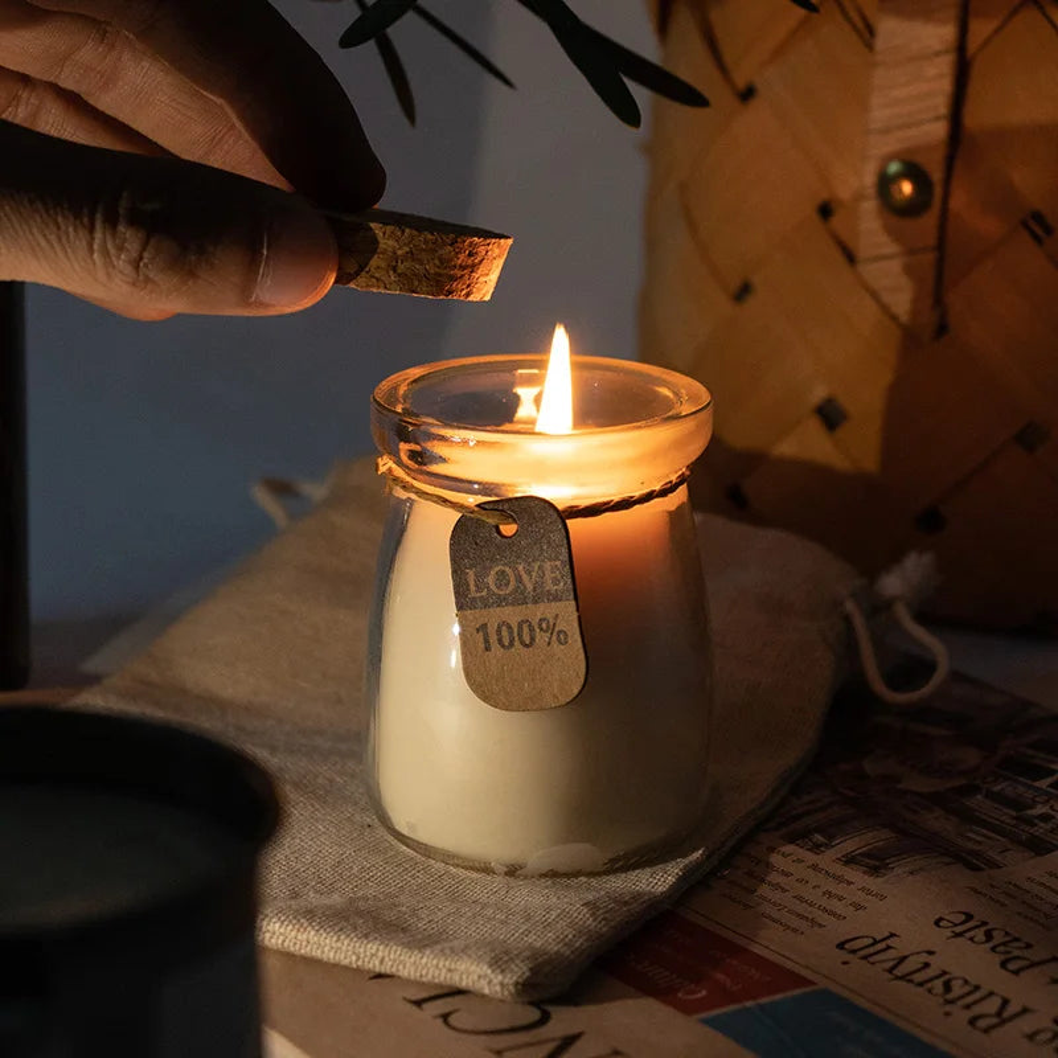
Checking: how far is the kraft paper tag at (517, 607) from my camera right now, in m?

0.347

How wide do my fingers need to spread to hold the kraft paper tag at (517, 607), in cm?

1.8

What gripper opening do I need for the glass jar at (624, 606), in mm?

53

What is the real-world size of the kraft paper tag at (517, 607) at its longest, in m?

0.032

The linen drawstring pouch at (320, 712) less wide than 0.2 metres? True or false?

True.

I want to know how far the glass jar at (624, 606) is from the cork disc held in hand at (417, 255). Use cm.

6.4

